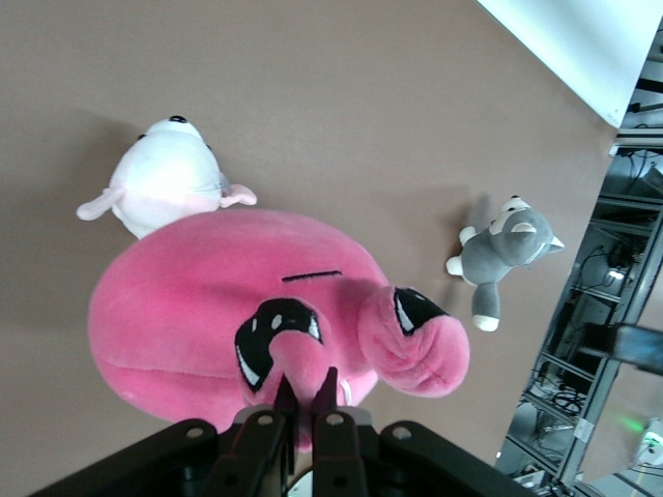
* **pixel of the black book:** black book not visible
* **camera-nearest of the spot at <583, 134> and the spot at <280, 192>:** the spot at <280, 192>
